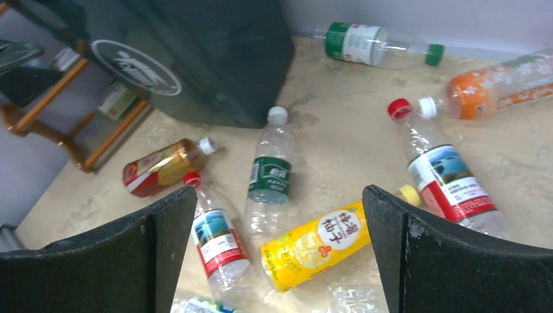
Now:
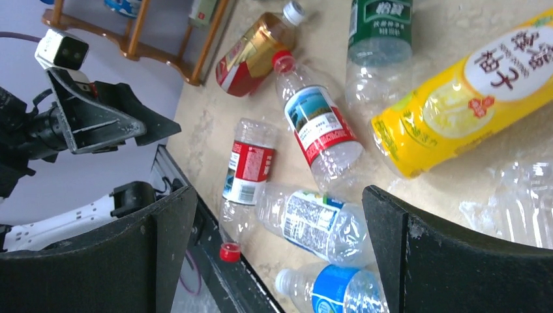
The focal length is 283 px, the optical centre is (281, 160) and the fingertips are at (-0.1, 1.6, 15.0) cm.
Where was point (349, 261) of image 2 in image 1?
out of view
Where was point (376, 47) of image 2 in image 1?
[268, 196]
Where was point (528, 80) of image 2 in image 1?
[346, 240]
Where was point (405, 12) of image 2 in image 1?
[287, 176]
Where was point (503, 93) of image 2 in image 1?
[335, 245]
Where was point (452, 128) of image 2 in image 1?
[309, 262]
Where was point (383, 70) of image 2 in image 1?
[270, 208]
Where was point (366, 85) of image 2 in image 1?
[258, 219]
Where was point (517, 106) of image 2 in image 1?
[341, 253]
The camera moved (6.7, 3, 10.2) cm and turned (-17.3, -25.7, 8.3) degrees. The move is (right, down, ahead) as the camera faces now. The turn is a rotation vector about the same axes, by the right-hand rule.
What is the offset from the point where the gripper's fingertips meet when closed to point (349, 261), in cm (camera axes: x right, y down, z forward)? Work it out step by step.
Match in image 1: out of view, so can't triangulate
Depth by eye ≈ 26.9 cm
Right of the camera = (x - centre x) * depth / focal length = (349 - 281) * 26.9 / 283 = 6.5 cm
Down from the camera = (y - centre y) * depth / focal length = (261 - 160) * 26.9 / 283 = 9.6 cm
Offset = (right, down, depth) - fingertips = (6.5, 9.6, 26.9) - (-0.1, 1.6, 15.0) = (6.6, 8.0, 11.9) cm
Between the fingers? no
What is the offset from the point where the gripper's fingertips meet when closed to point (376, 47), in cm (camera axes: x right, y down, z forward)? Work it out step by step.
Match in image 1: (268, 196)
Lens distortion: small
Corrected for the turn = (268, 196) rotated by (17.3, 25.7, -8.3) degrees = (402, 100)
Disparity in y = 100 - 47 = 53 px
Pixels from centre = 100 - 160 = -60 px
Depth = (focal length * move down - pixels from centre * move ahead) / disparity = (283 * 3 - (-60) * 10.2) / 53 = (849 - (-612)) / 53 = 1461 / 53 = 27.6 cm
Right of the camera = (x - centre x) * depth / focal length = (376 - 281) * 27.6 / 283 = 9.3 cm
Down from the camera = (y - centre y) * depth / focal length = (47 - 160) * 27.6 / 283 = -11.0 cm
Offset = (right, down, depth) - fingertips = (9.3, -11.0, 27.6) - (-0.1, 1.6, 15.0) = (9.4, -12.6, 12.6) cm
Between the fingers? no
